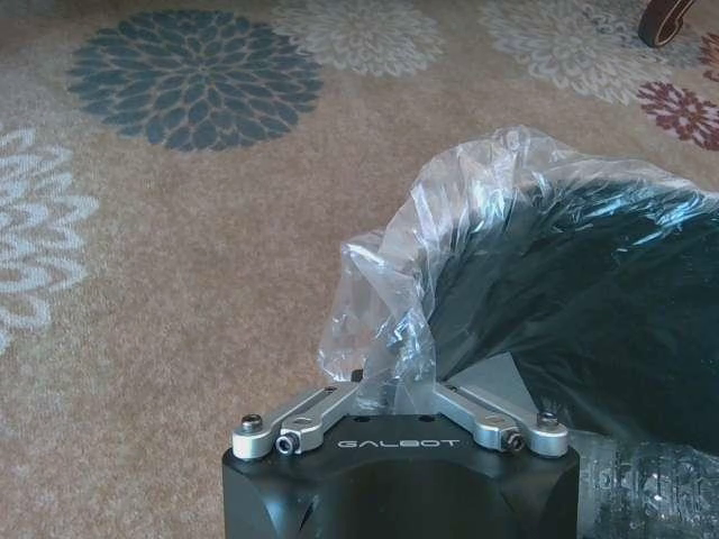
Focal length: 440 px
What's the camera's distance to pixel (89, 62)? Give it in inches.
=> 26.2 in.
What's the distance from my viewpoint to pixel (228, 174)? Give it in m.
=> 0.589 m.
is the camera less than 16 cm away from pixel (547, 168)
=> No.
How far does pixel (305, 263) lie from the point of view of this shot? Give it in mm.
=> 532 mm.
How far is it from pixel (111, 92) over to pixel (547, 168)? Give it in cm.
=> 65.5 cm.
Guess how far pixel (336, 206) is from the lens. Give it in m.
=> 0.591 m.
